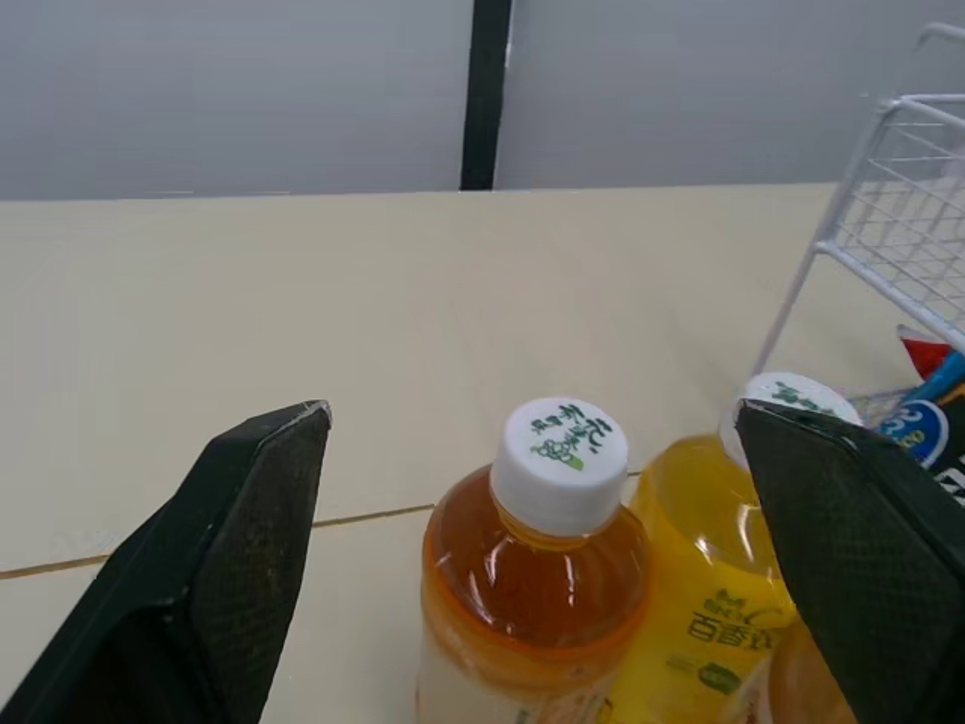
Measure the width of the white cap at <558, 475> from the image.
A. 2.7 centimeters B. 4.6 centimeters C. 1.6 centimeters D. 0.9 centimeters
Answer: A.
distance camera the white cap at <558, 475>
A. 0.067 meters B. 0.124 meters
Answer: B.
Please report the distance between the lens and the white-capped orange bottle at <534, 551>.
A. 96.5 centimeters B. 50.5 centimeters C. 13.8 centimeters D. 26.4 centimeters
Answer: C.
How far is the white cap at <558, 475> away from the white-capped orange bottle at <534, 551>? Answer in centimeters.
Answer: 2.5 centimeters
